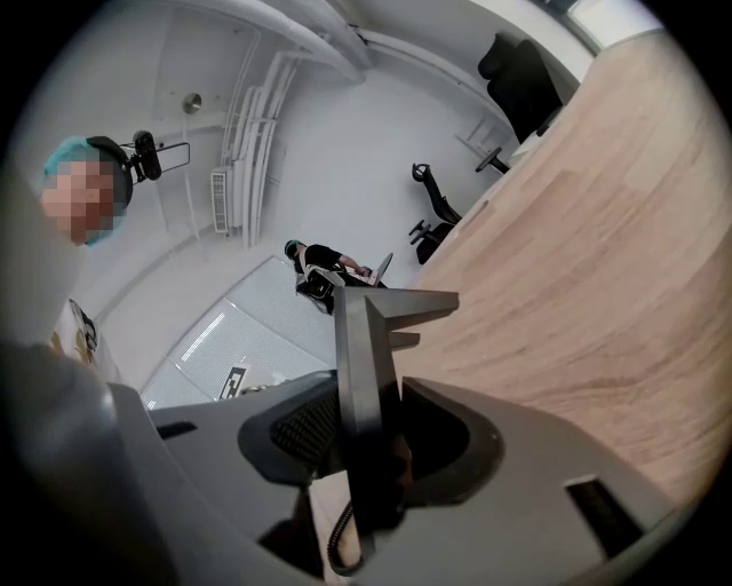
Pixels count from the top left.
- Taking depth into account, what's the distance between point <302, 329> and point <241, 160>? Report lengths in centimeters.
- roughly 234.1cm
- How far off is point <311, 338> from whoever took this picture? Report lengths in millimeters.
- roughly 2328mm
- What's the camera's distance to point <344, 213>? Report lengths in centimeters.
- roughly 217.7cm
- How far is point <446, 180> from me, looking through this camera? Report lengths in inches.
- roughly 61.6in
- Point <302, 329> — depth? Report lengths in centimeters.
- roughly 233.6cm
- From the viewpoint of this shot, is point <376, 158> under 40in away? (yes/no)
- no
